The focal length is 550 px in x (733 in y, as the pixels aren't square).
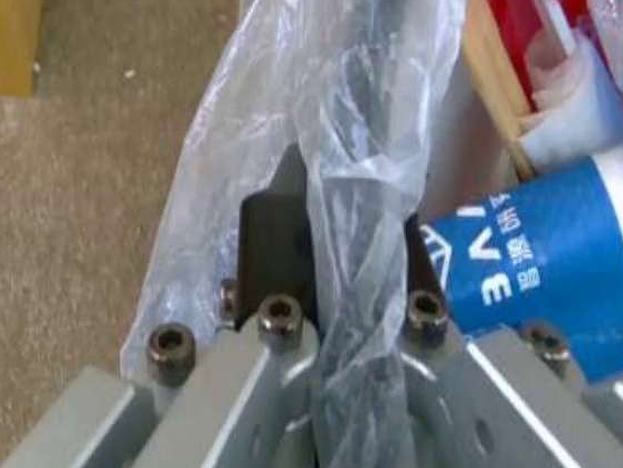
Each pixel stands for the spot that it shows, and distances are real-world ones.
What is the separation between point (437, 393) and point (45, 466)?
2.51 inches

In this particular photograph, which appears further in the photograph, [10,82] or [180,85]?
[180,85]

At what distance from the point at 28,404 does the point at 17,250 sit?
8.2 centimetres

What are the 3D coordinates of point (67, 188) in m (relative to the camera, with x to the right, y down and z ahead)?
(-0.182, -0.025, 0.393)

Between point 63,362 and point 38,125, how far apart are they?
137 millimetres

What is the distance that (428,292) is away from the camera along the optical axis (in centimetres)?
10.7

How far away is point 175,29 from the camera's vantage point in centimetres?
45.5

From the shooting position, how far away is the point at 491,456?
0.088 meters

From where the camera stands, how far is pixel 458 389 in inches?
3.74

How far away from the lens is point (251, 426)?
84 millimetres

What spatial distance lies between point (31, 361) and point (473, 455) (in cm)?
34.4

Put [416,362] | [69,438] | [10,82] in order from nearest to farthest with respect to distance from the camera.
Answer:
[69,438] < [416,362] < [10,82]

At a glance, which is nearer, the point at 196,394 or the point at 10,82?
the point at 196,394

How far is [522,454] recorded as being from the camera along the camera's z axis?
81mm

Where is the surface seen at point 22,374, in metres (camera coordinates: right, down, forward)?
(-0.194, 0.071, 0.354)

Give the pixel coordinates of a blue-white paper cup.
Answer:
(557, 261)

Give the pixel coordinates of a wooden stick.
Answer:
(490, 69)

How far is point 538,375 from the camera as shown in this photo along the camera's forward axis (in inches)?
3.41

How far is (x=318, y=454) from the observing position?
10.1 centimetres
